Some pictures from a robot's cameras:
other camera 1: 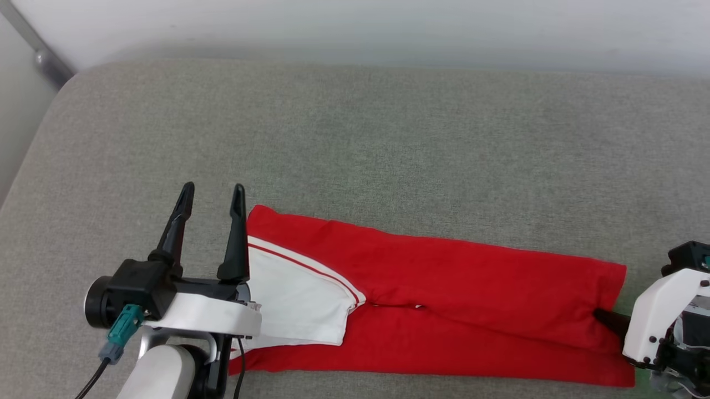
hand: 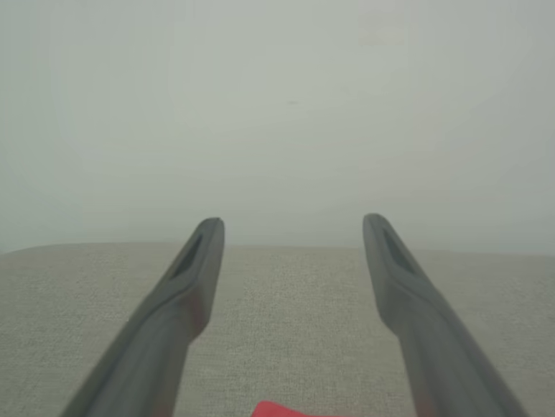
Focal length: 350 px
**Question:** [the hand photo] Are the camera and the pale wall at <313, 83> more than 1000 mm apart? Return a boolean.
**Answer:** False

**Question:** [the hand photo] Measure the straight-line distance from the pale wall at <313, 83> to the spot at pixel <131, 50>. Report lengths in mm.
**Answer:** 267

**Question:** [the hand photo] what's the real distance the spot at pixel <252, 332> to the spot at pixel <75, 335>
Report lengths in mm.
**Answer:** 151

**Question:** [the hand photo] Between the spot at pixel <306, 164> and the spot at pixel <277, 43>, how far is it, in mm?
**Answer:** 187

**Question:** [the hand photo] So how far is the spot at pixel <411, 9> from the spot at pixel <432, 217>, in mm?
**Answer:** 334

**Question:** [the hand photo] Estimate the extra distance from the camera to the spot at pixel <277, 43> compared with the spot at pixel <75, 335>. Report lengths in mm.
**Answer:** 190

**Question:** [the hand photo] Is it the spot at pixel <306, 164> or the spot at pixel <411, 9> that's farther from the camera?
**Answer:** spot at pixel <306, 164>

